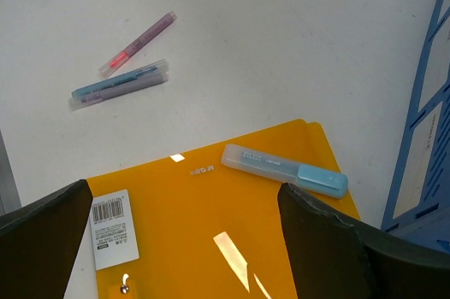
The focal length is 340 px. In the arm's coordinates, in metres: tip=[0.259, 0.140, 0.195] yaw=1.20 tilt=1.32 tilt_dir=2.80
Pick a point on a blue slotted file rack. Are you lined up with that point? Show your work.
Blue slotted file rack: at (437, 114)
Where the gripper would land if it went straight down: (217, 251)
Gap right in the image ≈ 0.174 m
Gap up in the image ≈ 0.084 m
Image right, in the arm's axes = (cos(yaw), sin(yaw)) = (cos(1.20), sin(1.20)) = (0.362, 0.932)
Image up, in the arm's axes = (-sin(yaw), cos(yaw)) = (-0.932, 0.362)
Move = gap right · image right + gap up · image up = 0.174 · (0.362, 0.932) + 0.084 · (-0.932, 0.362) = (-0.015, 0.193) m
Goal = tip + move = (0.259, 0.140) + (-0.015, 0.193) = (0.244, 0.333) m
Distance to move = √((-0.015)² + 0.193²) = 0.194 m
Lined up (within 0.02 m)? 0.194 ≥ 0.02, so no
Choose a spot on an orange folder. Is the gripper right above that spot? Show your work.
Orange folder: at (206, 260)
Where the gripper would land if it went straight down: (217, 251)
Gap right in the image ≈ -0.010 m
Gap up in the image ≈ -0.007 m
Image right, in the arm's axes = (cos(yaw), sin(yaw)) = (cos(1.20), sin(1.20)) = (0.362, 0.932)
Image up, in the arm's axes = (-sin(yaw), cos(yaw)) = (-0.932, 0.362)
Move = gap right · image right + gap up · image up = -0.010 · (0.362, 0.932) + (-0.007) · (-0.932, 0.362) = (0.003, -0.012) m
Goal = tip + move = (0.259, 0.140) + (0.003, -0.012) = (0.262, 0.128) m
Distance to move = √(0.003² + (-0.012)²) = 0.012 m
Lined up (within 0.02 m)? 0.012 < 0.02, so yes
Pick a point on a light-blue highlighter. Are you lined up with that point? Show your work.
Light-blue highlighter: at (283, 169)
Where the gripper would land if it went straight down: (217, 251)
Gap right in the image ≈ 0.065 m
Gap up in the image ≈ 0.071 m
Image right, in the arm's axes = (cos(yaw), sin(yaw)) = (cos(1.20), sin(1.20)) = (0.362, 0.932)
Image up, in the arm's axes = (-sin(yaw), cos(yaw)) = (-0.932, 0.362)
Move = gap right · image right + gap up · image up = 0.065 · (0.362, 0.932) + 0.071 · (-0.932, 0.362) = (-0.043, 0.086) m
Goal = tip + move = (0.259, 0.140) + (-0.043, 0.086) = (0.216, 0.226) m
Distance to move = √((-0.043)² + 0.086²) = 0.096 m
Lined up (within 0.02 m)? 0.096 ≥ 0.02, so no
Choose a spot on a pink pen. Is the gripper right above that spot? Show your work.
Pink pen: at (138, 42)
Where the gripper would land if it went straight down: (217, 251)
Gap right in the image ≈ -0.094 m
Gap up in the image ≈ 0.254 m
Image right, in the arm's axes = (cos(yaw), sin(yaw)) = (cos(1.20), sin(1.20)) = (0.362, 0.932)
Image up, in the arm's axes = (-sin(yaw), cos(yaw)) = (-0.932, 0.362)
Move = gap right · image right + gap up · image up = -0.094 · (0.362, 0.932) + 0.254 · (-0.932, 0.362) = (-0.271, 0.004) m
Goal = tip + move = (0.259, 0.140) + (-0.271, 0.004) = (-0.012, 0.144) m
Distance to move = √((-0.271)² + 0.004²) = 0.271 m
Lined up (within 0.02 m)? 0.271 ≥ 0.02, so no
